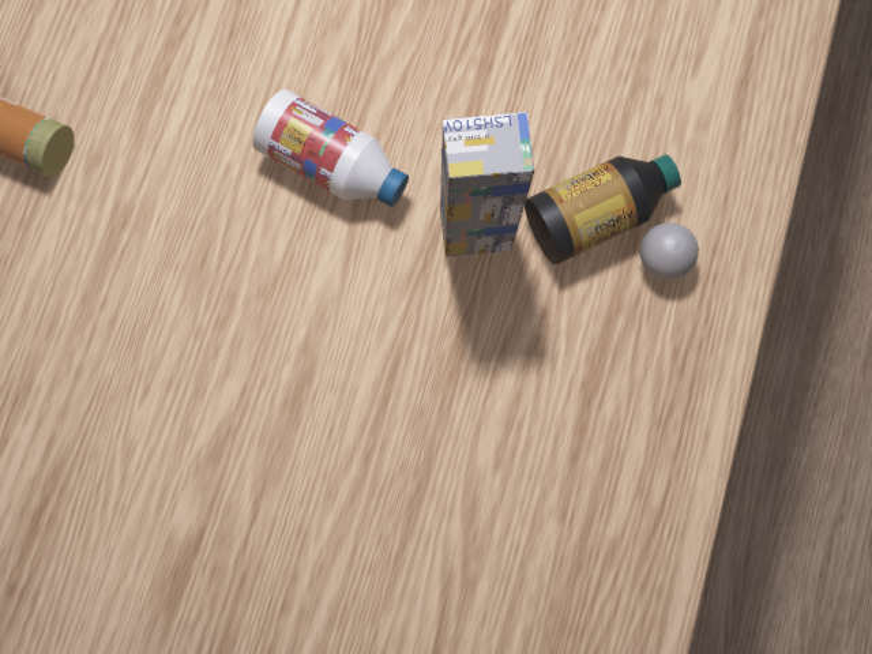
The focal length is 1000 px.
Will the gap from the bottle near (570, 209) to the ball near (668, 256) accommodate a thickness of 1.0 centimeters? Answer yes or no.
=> No
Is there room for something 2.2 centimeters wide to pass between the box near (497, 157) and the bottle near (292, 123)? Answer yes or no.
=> Yes
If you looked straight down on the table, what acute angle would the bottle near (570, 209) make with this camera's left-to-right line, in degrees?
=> 26 deg
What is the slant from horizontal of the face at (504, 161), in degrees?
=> 0 deg
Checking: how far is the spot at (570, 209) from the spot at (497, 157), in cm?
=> 15.2 centimeters
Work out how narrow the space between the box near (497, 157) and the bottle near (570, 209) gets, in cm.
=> 1.2 centimeters
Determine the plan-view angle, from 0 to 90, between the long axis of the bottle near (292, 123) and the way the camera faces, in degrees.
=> 61 deg
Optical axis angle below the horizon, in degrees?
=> 79 deg
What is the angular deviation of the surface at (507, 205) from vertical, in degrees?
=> 0 deg
